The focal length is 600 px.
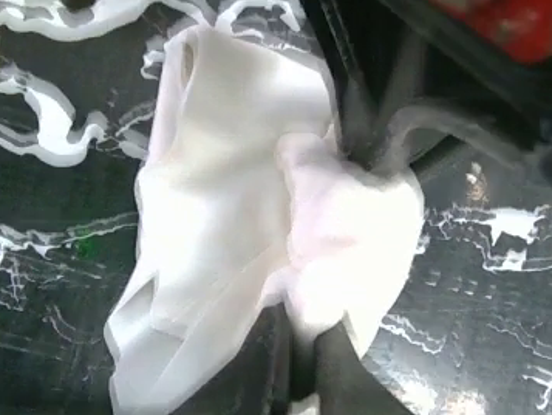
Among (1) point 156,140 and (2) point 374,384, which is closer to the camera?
(2) point 374,384

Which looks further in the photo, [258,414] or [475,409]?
[475,409]

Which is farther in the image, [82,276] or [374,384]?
[82,276]

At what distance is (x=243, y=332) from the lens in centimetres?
13.8

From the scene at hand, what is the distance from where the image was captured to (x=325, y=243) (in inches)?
5.58

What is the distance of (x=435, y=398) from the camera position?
0.166m

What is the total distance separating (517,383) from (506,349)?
0.034ft

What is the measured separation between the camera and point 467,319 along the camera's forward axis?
176mm

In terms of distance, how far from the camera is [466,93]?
7.9cm

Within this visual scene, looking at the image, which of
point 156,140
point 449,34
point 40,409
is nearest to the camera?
point 449,34

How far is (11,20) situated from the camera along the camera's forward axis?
0.605 feet

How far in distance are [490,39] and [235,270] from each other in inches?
3.90

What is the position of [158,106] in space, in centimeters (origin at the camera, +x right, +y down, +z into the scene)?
(-3.4, -2.9, 18.0)

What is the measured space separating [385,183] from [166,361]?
0.228 feet

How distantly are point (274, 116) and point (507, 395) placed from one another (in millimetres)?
107

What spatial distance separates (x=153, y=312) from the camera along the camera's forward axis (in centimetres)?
14.8

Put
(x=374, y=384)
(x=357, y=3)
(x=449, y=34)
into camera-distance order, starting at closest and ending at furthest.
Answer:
(x=449, y=34), (x=374, y=384), (x=357, y=3)

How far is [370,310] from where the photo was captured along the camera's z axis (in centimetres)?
15.1

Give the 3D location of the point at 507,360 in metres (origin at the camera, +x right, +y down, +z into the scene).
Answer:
(0.070, 0.046, 0.174)

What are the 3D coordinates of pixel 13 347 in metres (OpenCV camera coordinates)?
(-0.066, 0.035, 0.154)

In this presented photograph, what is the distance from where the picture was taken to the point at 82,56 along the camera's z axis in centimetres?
18.4

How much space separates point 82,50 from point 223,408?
0.136 m

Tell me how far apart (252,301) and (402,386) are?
0.057 metres
